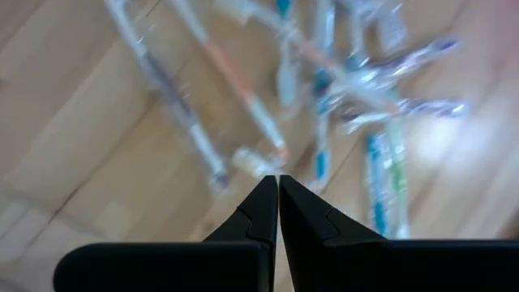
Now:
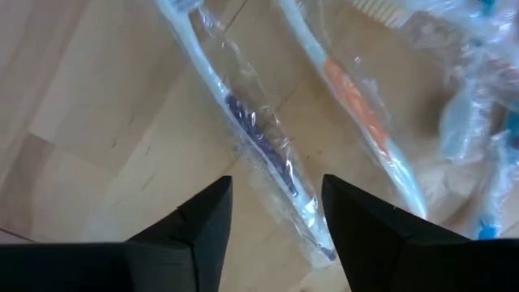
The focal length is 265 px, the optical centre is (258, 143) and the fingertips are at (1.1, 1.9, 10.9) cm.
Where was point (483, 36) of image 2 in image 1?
[284, 32]
